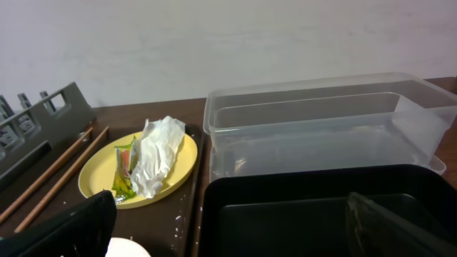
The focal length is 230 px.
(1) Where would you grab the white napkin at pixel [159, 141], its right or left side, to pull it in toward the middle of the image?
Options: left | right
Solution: right
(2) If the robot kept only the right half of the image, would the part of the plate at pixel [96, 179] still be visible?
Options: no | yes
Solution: no
